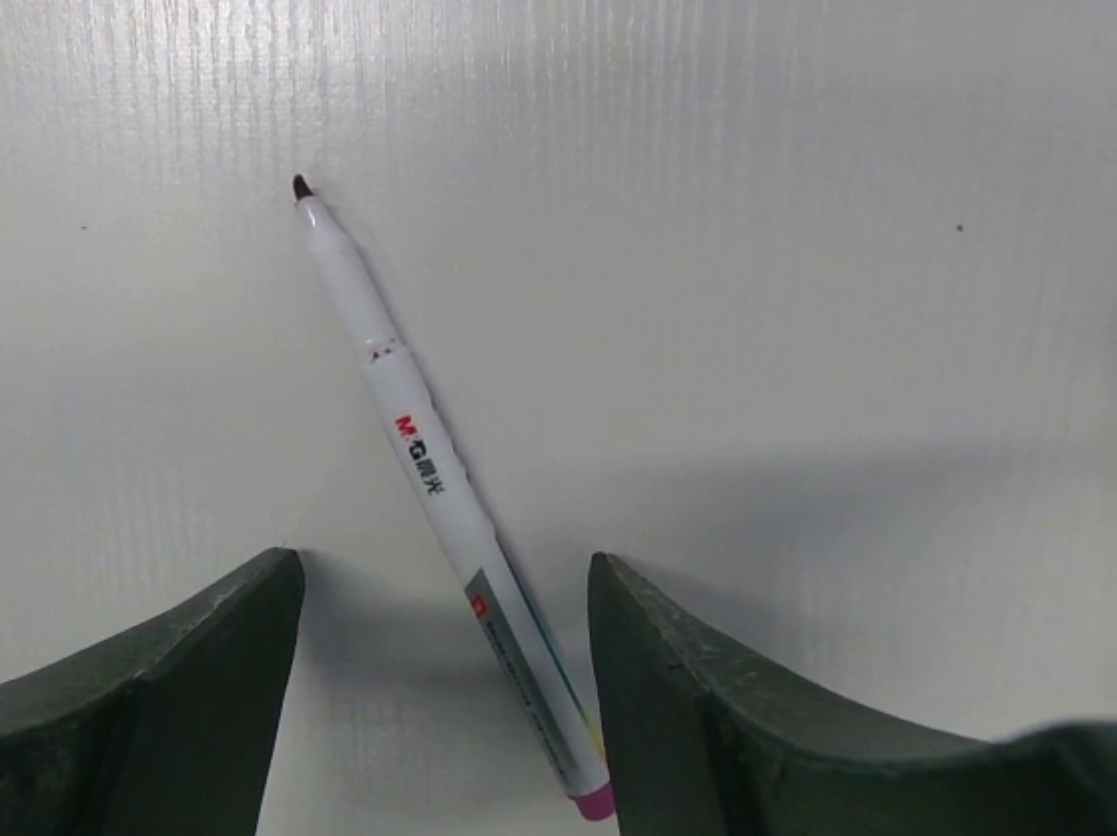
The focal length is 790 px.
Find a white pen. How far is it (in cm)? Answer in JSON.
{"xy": [522, 642], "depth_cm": 14.9}
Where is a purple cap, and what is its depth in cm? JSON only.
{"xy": [592, 800], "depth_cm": 15.5}
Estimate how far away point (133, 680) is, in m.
0.085
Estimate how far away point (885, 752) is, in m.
0.060
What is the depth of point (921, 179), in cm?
12.9
